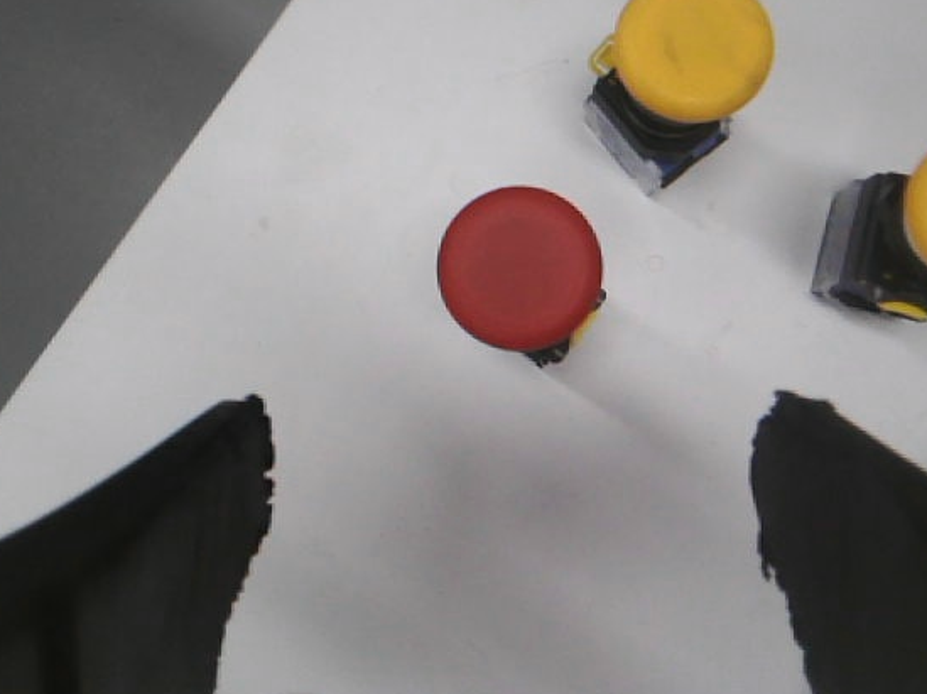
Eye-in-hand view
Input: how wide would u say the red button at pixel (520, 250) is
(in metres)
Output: 0.037
